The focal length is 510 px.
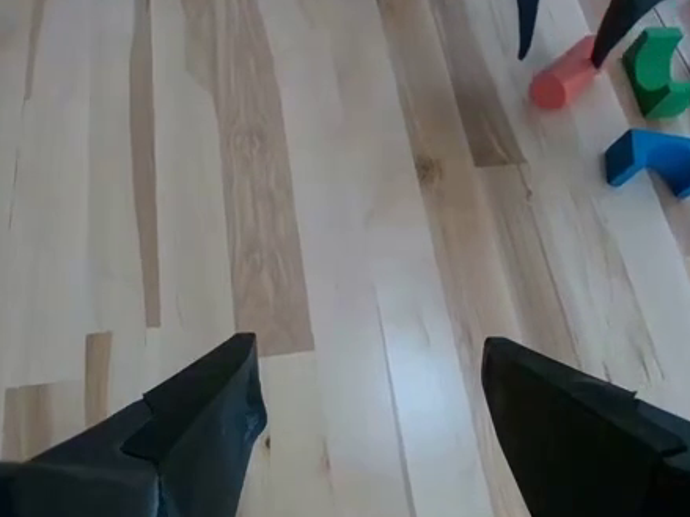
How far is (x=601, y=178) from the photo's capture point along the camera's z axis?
0.38 meters

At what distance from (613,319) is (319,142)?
0.23 m

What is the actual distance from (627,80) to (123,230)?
398mm

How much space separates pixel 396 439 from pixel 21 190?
0.28 metres

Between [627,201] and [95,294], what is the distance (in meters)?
0.37

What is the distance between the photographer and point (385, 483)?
284mm

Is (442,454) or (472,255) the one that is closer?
(442,454)

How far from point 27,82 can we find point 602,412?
1.339ft

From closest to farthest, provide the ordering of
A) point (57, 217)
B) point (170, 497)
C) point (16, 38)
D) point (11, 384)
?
1. point (170, 497)
2. point (11, 384)
3. point (57, 217)
4. point (16, 38)

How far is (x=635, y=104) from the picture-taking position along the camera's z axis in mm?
407

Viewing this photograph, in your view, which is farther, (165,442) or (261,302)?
(261,302)

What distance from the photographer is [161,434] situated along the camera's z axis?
6.3 centimetres

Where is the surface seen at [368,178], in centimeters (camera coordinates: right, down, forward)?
(1.6, -5.5, 35.4)

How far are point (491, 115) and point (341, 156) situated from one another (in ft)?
0.39

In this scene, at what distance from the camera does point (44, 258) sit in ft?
1.01

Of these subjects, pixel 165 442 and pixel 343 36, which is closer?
pixel 165 442

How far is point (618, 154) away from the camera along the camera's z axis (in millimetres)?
369

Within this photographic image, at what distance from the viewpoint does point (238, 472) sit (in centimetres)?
8.8

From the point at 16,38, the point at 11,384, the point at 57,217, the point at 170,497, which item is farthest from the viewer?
the point at 16,38

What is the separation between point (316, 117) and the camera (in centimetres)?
36.8

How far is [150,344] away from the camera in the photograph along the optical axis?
11.64 inches

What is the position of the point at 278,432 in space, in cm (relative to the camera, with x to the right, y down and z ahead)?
(-3.8, 9.9, 28.7)

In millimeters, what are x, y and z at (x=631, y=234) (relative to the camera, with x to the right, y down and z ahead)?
(200, -16, 362)
